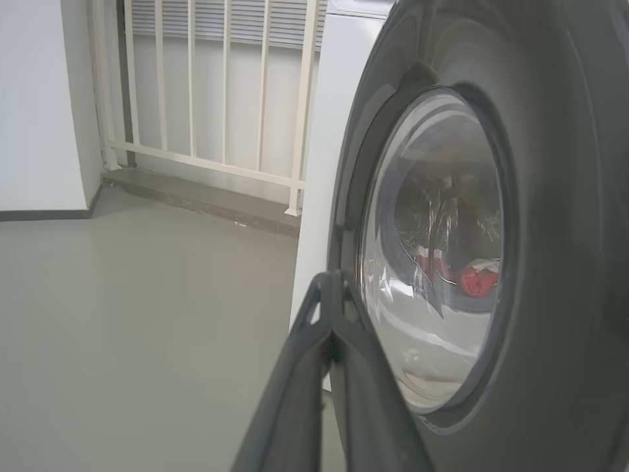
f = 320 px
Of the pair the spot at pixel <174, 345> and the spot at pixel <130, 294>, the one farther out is the spot at pixel <130, 294>.
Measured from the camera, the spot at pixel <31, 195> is 1.40 m away.
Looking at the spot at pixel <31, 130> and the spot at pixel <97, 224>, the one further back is the spot at pixel <97, 224>.
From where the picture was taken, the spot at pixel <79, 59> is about 1.38 m away.
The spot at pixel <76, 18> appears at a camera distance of 1.34 m.
